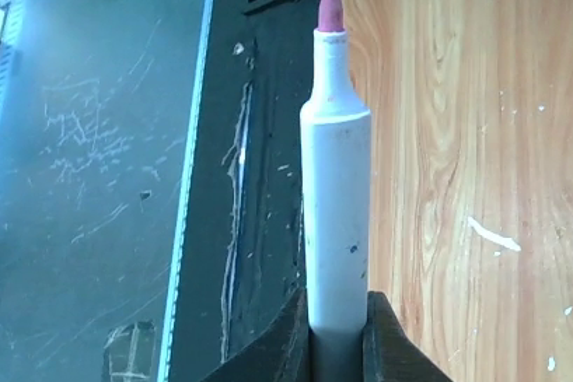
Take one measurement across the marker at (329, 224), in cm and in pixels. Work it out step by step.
True size ≈ 1.2 cm
Endpoints: (304, 224), (367, 224)
Size in the image = 367 - 304 = 63 px
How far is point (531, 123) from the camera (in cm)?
29.2
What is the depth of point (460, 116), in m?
0.316
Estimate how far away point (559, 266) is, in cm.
26.6
